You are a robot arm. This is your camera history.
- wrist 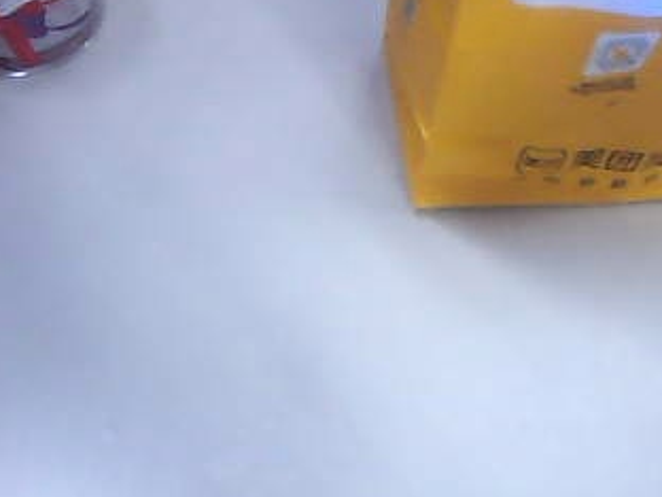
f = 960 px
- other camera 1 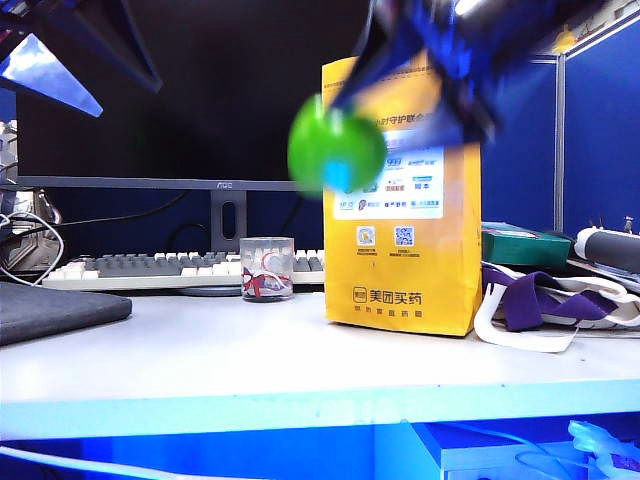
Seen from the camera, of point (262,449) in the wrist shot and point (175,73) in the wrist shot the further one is point (175,73) in the wrist shot.
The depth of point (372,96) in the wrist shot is 409 mm.
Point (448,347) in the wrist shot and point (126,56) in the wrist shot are 185 mm apart.
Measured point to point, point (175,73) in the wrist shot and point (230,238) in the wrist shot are 85 mm apart.
